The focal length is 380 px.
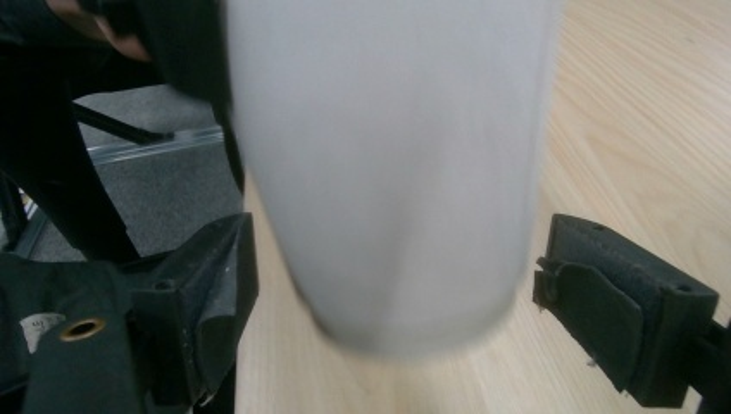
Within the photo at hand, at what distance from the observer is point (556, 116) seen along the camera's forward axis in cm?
28.0

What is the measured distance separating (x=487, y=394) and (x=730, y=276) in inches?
5.61

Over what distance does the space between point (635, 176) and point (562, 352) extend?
134mm

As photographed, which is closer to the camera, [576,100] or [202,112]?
[576,100]

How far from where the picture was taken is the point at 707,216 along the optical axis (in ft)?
0.701

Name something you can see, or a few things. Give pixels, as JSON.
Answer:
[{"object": "blurred cup", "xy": [388, 173]}]

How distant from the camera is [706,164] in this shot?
23.9 cm

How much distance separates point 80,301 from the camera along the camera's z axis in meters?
0.297

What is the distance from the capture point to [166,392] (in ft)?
0.219

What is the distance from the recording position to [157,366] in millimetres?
65

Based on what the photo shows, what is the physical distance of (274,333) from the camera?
188mm

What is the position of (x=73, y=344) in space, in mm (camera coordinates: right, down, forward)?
(-44, 21, 57)

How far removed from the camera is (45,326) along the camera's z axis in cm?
26.6

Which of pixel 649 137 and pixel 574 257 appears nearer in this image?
pixel 574 257

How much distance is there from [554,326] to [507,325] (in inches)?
0.86

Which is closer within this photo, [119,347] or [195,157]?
[119,347]

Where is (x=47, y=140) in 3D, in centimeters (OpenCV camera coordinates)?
(-27.1, -5.6, 31.7)

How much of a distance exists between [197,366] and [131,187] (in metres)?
1.275
